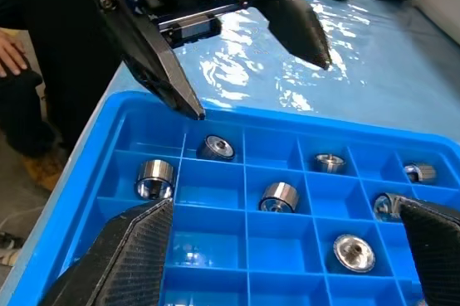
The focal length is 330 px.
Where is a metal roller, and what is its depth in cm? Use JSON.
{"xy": [155, 181], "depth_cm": 25.9}
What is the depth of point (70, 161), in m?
0.294
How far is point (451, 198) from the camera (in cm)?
31.8
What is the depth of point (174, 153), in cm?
30.6
